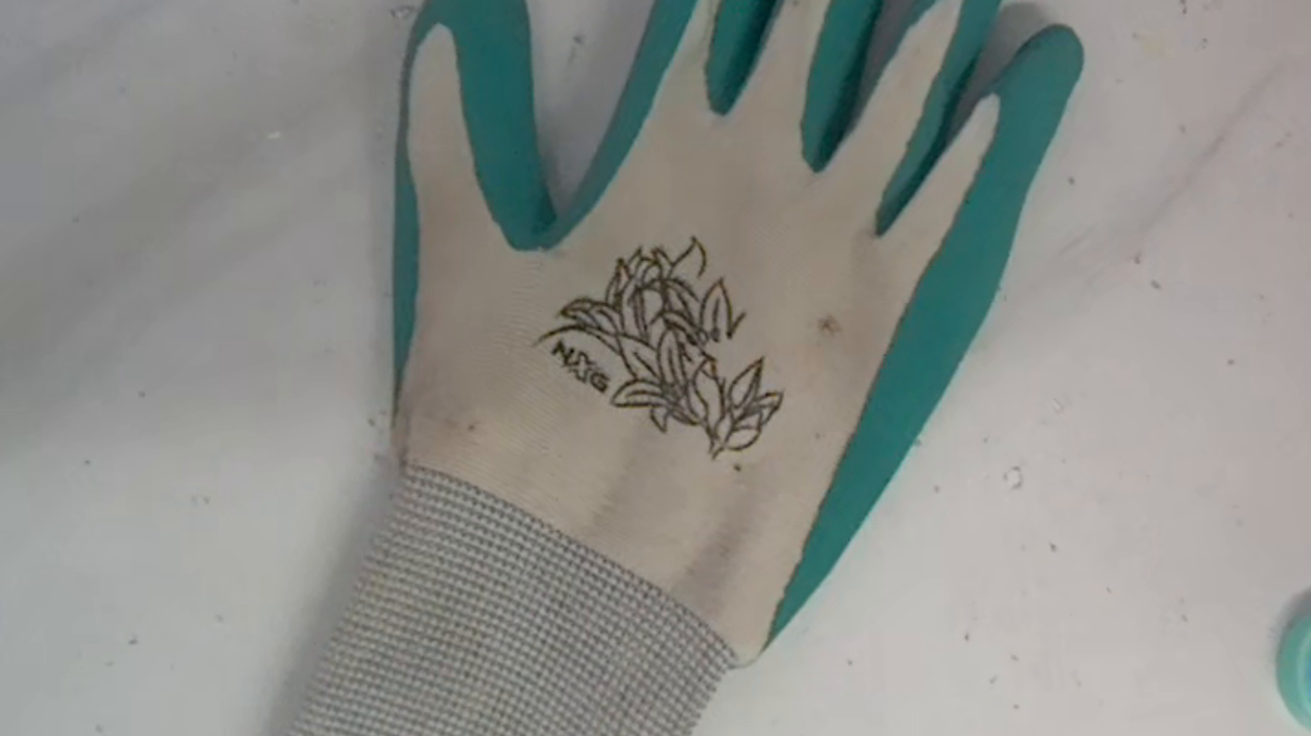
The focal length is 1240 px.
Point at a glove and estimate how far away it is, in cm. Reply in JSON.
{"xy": [678, 355], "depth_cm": 24.9}
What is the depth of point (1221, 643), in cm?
26.5
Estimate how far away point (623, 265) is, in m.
0.25
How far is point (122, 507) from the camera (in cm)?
24.4
